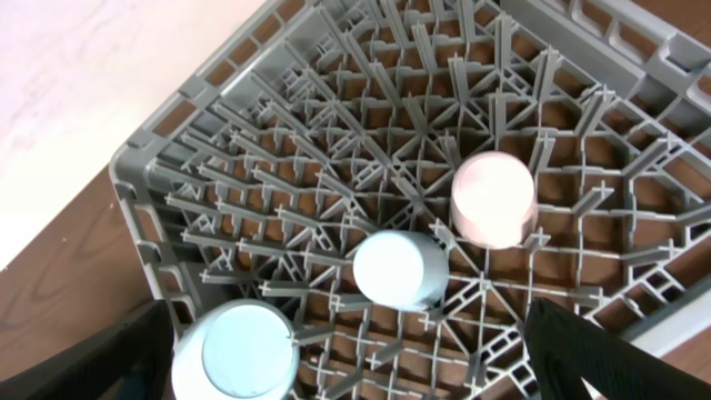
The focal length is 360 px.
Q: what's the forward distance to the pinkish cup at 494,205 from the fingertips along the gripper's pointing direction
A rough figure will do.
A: Roughly 6 in ahead of the tips.
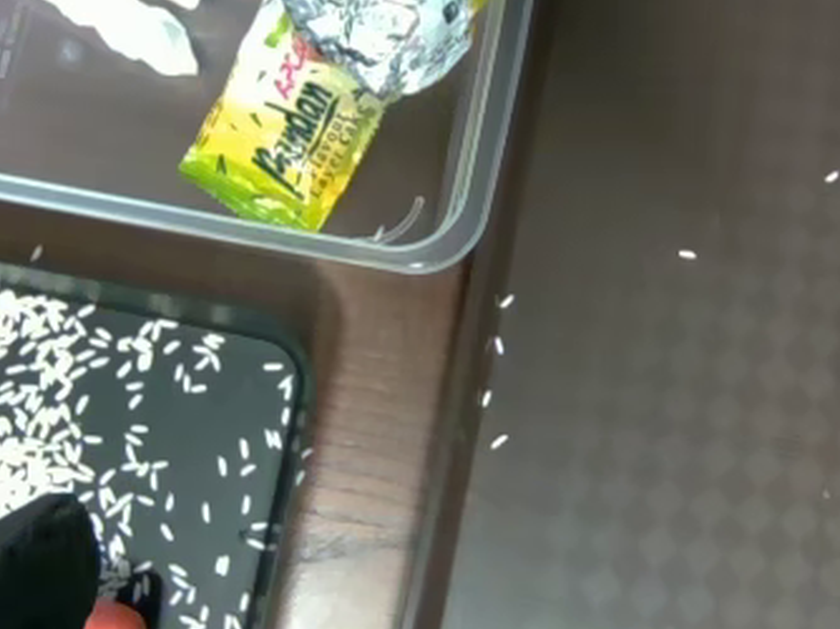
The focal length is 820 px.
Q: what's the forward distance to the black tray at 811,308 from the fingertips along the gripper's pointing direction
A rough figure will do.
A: Roughly 8 in ahead of the tips.
